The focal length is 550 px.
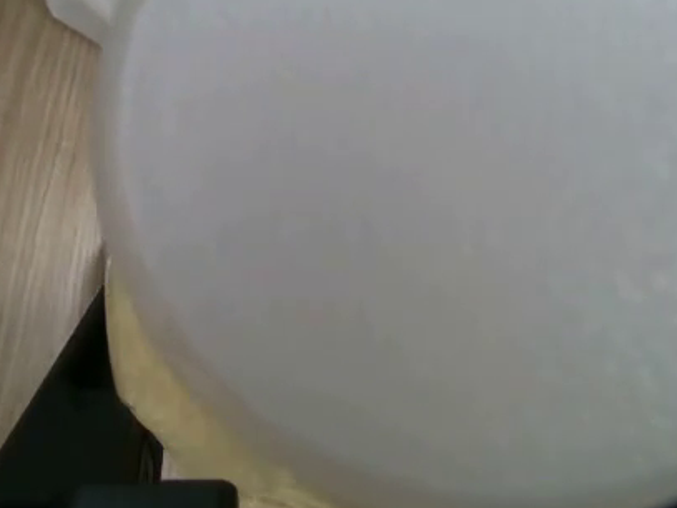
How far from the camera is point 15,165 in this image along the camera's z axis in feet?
0.719

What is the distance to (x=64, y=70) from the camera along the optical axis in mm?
253

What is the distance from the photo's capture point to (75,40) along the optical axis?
266 millimetres

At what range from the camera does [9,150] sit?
0.720ft

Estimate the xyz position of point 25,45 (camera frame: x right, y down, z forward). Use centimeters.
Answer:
(-15.2, -10.1, 24.5)

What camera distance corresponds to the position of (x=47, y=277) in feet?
0.690

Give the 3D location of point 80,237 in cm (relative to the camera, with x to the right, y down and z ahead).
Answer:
(-11.3, -0.7, 22.6)

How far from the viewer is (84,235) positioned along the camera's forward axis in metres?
0.228

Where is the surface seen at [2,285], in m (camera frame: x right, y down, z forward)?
(-0.131, 0.012, 0.197)

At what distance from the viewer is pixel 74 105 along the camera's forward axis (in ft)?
0.821

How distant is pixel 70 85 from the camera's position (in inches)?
9.96

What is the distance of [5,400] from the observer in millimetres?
184
